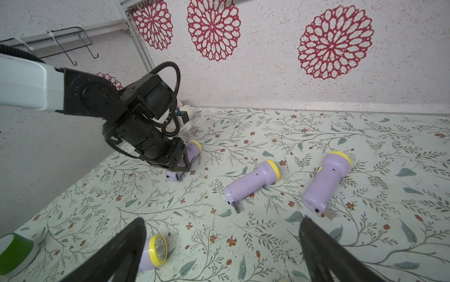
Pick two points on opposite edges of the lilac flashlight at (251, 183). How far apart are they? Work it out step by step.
True size ≈ 12.1 cm
Edge pixels: (228, 203), (275, 164)
Size in pixels = √((275 - 228)² + (203 - 164)²) = 61 px
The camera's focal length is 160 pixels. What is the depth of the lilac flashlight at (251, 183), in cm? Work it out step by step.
Depth = focal length · true size / size in pixels = 160 · 12.1 / 61 = 31.7 cm
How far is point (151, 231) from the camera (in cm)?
33.2
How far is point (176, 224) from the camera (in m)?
0.330
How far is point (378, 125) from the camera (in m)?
0.400
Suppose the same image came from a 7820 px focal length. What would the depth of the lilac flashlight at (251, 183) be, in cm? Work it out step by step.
Depth = focal length · true size / size in pixels = 7820 · 12.1 / 61 = 1551.2 cm
